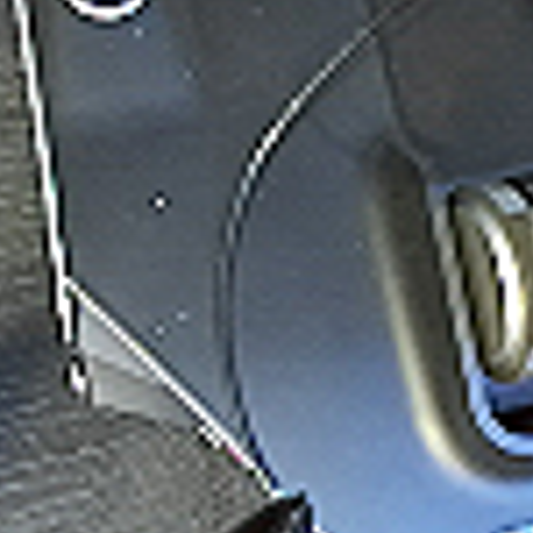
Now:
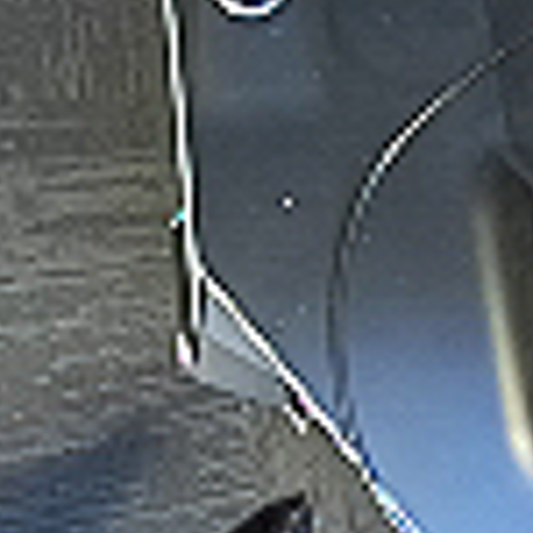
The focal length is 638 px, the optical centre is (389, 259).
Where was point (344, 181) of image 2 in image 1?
[222, 176]
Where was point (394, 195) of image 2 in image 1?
[276, 186]
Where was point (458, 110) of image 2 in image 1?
[338, 95]
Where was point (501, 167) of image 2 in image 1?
[387, 149]
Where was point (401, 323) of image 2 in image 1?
[293, 319]
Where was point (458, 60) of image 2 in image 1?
[335, 46]
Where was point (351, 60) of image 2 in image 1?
[222, 54]
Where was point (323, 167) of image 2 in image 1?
[198, 164]
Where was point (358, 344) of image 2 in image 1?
[248, 345]
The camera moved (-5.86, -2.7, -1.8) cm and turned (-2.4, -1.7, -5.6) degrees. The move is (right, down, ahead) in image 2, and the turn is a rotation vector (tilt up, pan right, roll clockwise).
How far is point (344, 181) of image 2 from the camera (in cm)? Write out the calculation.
Same point in image 1: (222, 176)
Lens distortion: small
Without the rotation = (222, 176) rotated by (2.4, 1.7, 5.6) degrees = (251, 134)
Shift in x = 251 - 344 = -93 px
Pixels from centre = 251 - 389 = -138 px
Depth = (focal length * move right - pixels from centre * move ahead) / shift = (638 * (-5.86) - (-138) * (-1.8)) / (-93) = (-3738.68 - 248.4) / (-93) = -3987.08 / (-93) = 42.9 cm
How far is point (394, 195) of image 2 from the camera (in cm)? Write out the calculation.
Same point in image 1: (276, 186)
Lens distortion: small
Without the rotation = (276, 186) rotated by (2.4, 1.7, 5.6) degrees = (304, 149)
Shift in x = 304 - 394 = -90 px
Pixels from centre = 304 - 389 = -85 px
Depth = (focal length * move right - pixels from centre * move ahead) / shift = (638 * (-5.86) - (-85) * (-1.8)) / (-90) = (-3738.68 - 153) / (-90) = -3891.68 / (-90) = 43.2 cm
